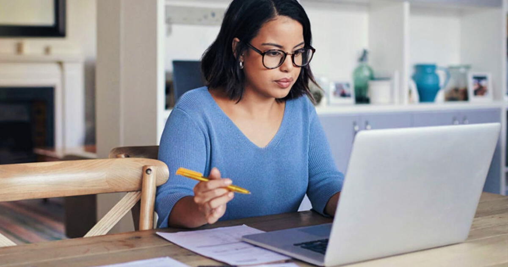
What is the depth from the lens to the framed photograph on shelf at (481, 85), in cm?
436.3
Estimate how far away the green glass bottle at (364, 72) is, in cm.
402.7
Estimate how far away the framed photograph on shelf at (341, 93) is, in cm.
389.1
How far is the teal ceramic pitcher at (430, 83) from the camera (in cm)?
418.4
